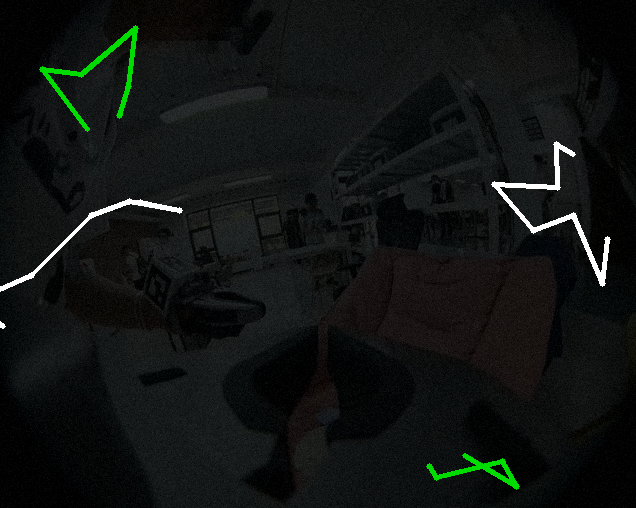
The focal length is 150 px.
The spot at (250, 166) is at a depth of 10.0 feet.
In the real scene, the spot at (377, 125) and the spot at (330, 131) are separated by 6.7 feet, point to point.
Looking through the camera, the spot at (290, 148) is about 9.7 feet away.
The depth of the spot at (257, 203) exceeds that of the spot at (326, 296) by 8.3 feet.
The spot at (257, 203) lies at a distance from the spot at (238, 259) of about 7.0 feet.
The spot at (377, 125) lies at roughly 3.5 feet from the camera.
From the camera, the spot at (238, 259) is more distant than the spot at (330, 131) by 8.4 feet.
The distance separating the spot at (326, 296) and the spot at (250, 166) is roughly 10.9 feet.
